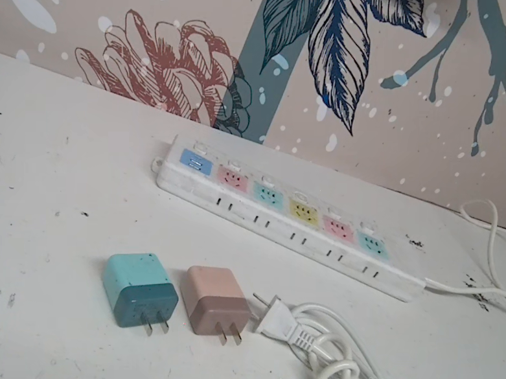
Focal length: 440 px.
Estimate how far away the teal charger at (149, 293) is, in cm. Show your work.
Physical span ≈ 4.8 cm
Endpoints: (107, 295), (177, 293)
Span in pixels = √((177 - 107)² + (295 - 293)²) = 70 px
Depth = focal length · physical span / span in pixels = 440 · 4.8 / 70 = 30.2 cm
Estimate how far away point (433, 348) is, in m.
0.43
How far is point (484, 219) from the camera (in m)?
0.84
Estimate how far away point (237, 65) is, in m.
0.63
